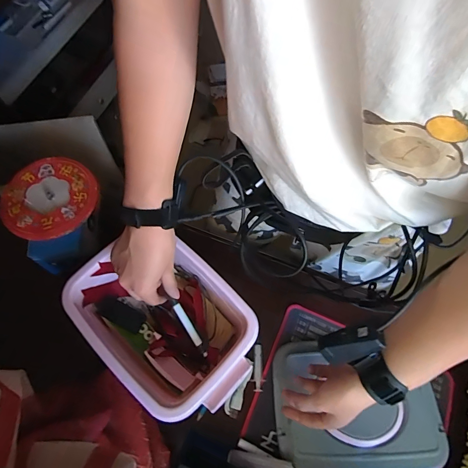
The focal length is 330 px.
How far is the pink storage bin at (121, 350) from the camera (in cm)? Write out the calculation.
Edge pixels: (98, 253), (230, 396)
Actual size ≈ 29.5 cm
Size in the image = √((230 - 98)² + (396 - 253)²) = 195 px
Depth = focal length × actual size / size in the image = 330 × 29.5 / 195 = 49.9 cm
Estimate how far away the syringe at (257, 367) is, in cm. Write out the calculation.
Edge pixels: (257, 343), (257, 392)
Actual size ≈ 8.1 cm
Size in the image = 392 - 343 = 49 px
Depth = focal length × actual size / size in the image = 330 × 8.1 / 49 = 54.6 cm
